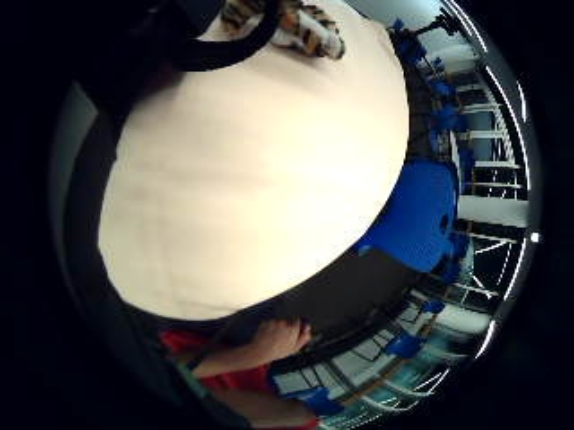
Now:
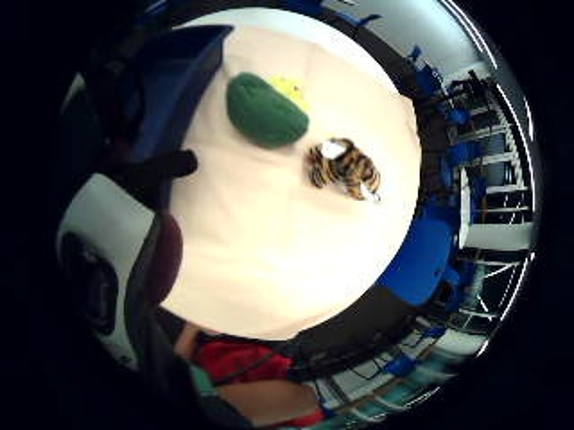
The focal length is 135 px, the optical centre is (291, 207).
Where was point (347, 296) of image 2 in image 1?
[324, 235]
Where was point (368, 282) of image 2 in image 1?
[362, 211]
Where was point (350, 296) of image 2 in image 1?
[332, 236]
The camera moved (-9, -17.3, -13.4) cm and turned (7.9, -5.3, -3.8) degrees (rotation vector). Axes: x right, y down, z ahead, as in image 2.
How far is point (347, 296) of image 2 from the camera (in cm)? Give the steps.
In image 1: (324, 235)
Lens distortion: too large to triangulate
Estimated depth ≈ 30.3 cm
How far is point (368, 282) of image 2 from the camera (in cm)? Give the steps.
In image 1: (362, 211)
Lens distortion: too large to triangulate
Estimated depth ≈ 32.3 cm
